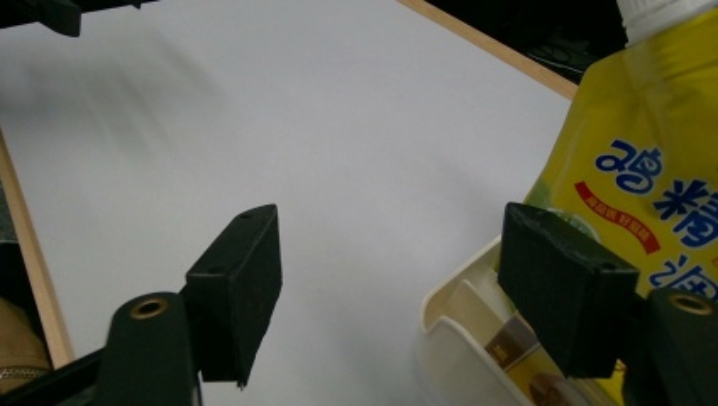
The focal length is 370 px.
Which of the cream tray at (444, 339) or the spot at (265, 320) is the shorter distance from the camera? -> spot at (265, 320)
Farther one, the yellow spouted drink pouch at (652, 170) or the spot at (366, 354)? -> spot at (366, 354)
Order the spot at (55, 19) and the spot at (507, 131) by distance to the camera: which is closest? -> spot at (55, 19)
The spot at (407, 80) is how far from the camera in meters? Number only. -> 0.425
